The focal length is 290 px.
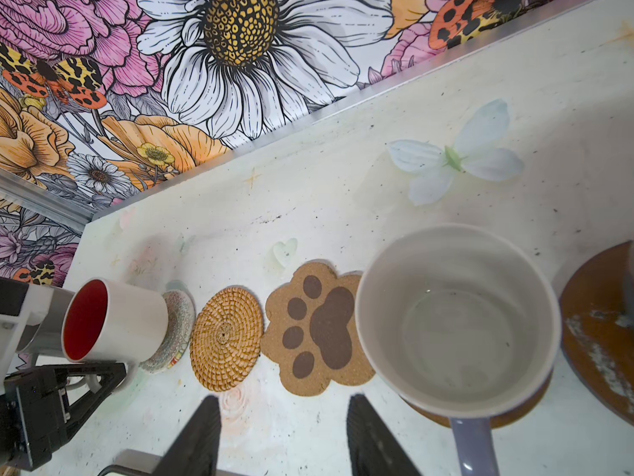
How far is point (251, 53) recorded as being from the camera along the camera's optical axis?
0.36 meters

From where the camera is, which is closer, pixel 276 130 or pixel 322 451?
pixel 322 451

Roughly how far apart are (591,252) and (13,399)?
0.44m

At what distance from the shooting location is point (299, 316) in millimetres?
284

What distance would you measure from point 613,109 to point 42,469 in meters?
0.77

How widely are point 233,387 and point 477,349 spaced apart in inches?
8.83

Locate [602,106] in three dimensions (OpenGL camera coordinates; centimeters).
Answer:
(21.6, 9.4, -25.3)

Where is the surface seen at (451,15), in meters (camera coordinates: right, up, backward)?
(0.142, 0.224, -0.338)

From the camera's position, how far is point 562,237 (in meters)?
0.23

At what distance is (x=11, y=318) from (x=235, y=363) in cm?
20.2

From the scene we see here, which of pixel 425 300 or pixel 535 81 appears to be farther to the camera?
pixel 535 81

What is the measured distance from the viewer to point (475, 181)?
10.68 inches

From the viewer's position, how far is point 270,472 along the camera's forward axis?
24.2 centimetres

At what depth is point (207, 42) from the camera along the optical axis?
343mm

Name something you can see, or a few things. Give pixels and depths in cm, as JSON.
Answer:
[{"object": "red-lined white mug", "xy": [121, 322], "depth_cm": 27.6}]

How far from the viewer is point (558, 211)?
235 mm

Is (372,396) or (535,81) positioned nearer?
(372,396)

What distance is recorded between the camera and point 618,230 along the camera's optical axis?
217mm
